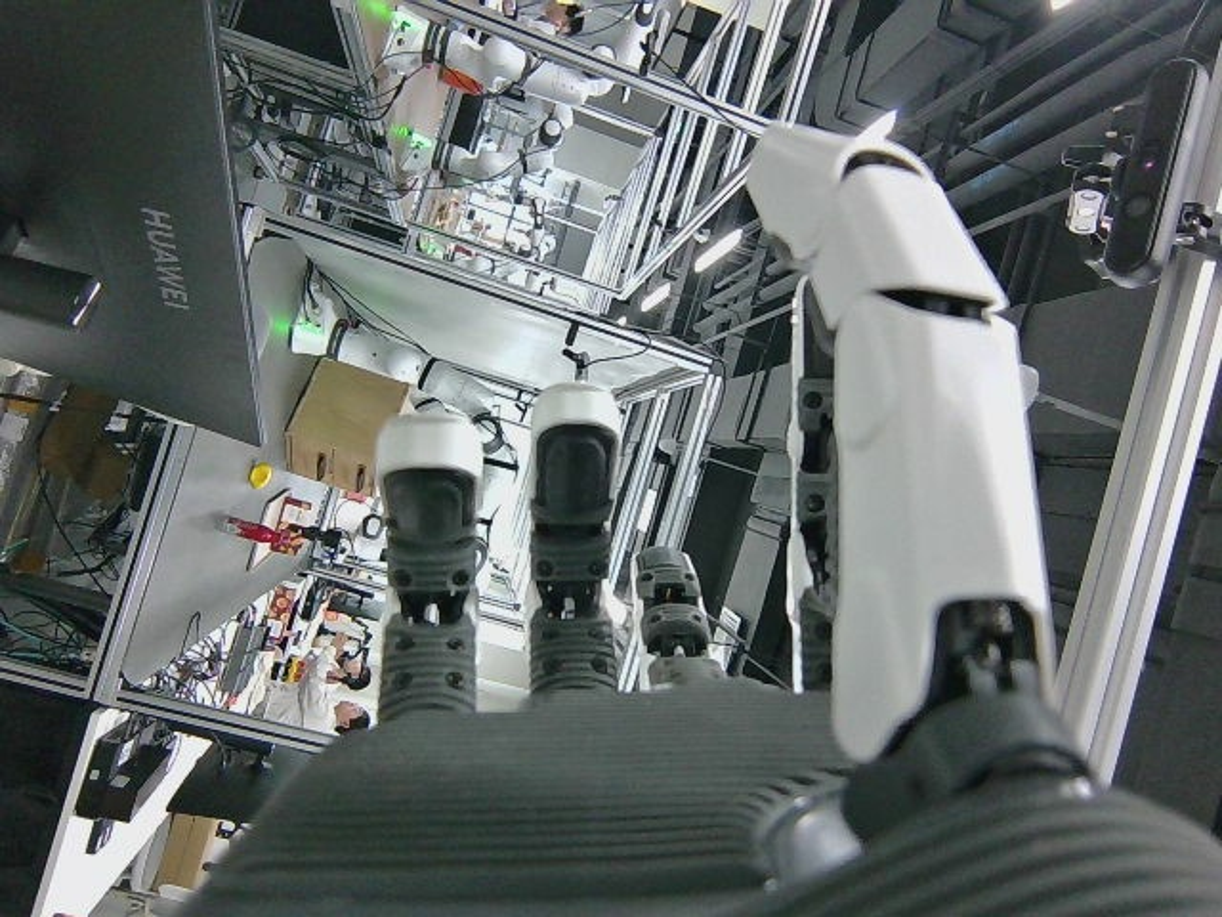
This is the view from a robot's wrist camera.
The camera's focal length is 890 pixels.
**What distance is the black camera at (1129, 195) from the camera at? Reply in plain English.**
53.2cm.

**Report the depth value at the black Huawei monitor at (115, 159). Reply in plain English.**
It's roughly 55.8cm from the lens.

